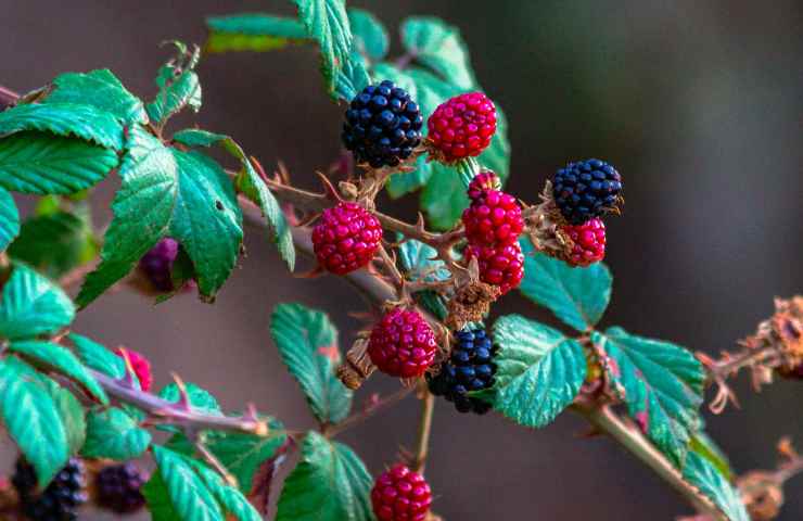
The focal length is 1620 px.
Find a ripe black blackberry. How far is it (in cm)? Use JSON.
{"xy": [382, 125], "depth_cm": 32.0}
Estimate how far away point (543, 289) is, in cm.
39.9
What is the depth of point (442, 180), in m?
0.424
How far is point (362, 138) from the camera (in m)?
0.325
